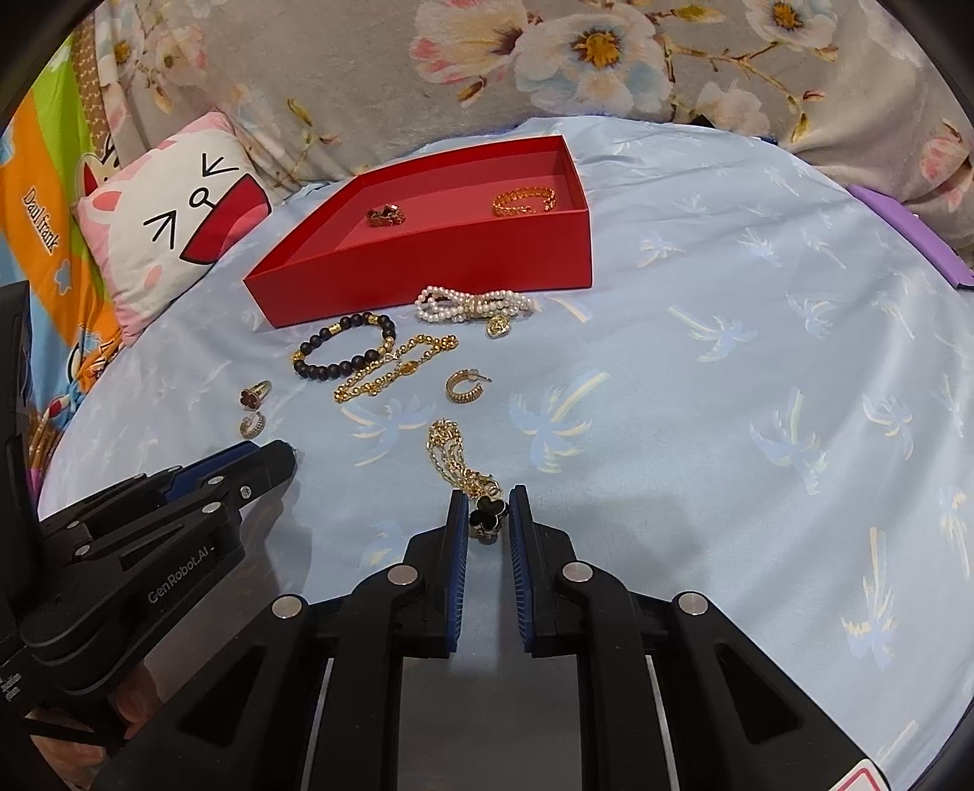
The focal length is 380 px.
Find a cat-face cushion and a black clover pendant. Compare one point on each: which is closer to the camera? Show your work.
Cat-face cushion: at (201, 218), depth ≈ 41.0 cm
Black clover pendant: at (488, 517), depth ≈ 12.6 cm
Compare the depths: 12.6 < 41.0
Closer to the camera: black clover pendant
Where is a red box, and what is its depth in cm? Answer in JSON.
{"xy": [336, 264], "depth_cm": 21.2}
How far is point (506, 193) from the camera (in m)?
0.32
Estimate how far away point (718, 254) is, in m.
0.21
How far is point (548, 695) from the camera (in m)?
0.09
